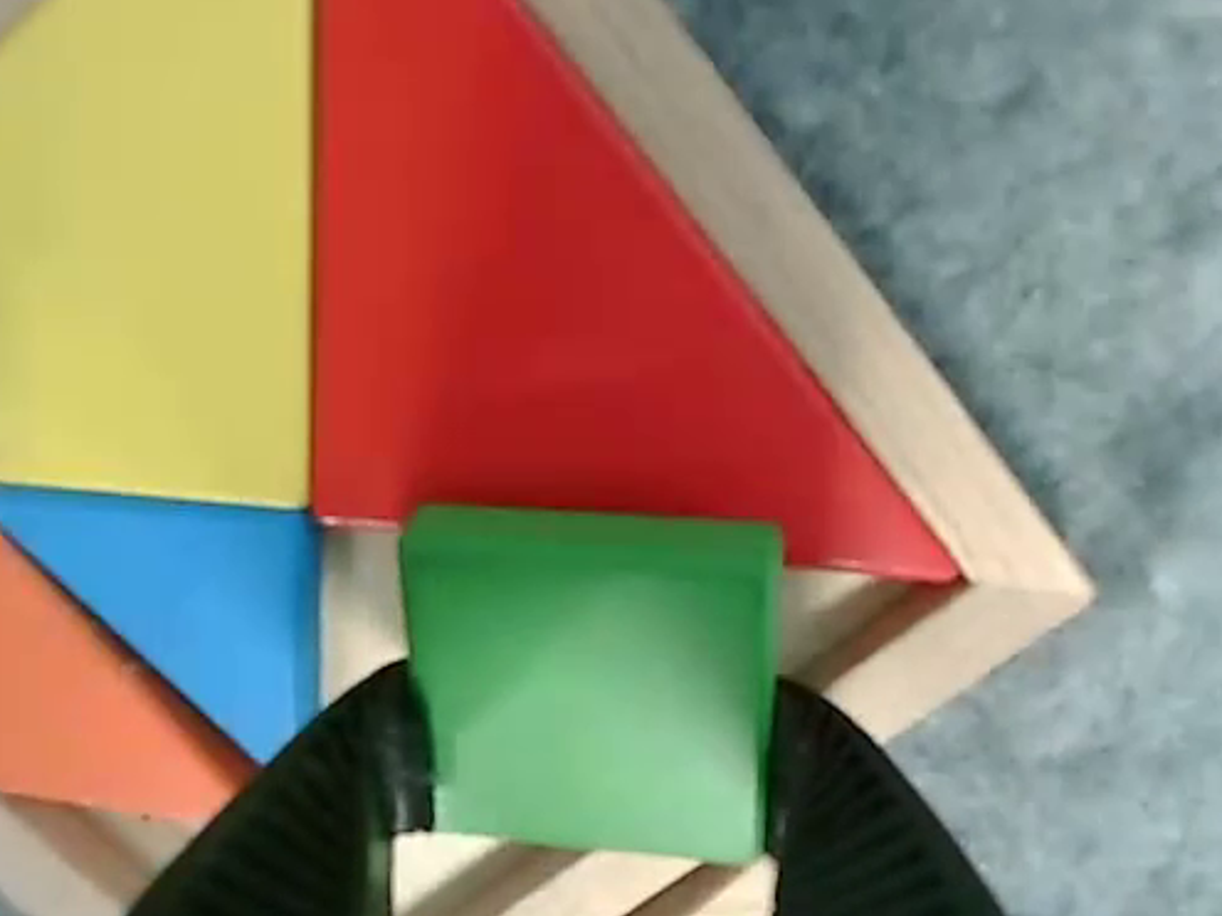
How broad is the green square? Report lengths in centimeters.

approximately 3.6cm

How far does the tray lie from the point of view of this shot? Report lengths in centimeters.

approximately 11.2cm

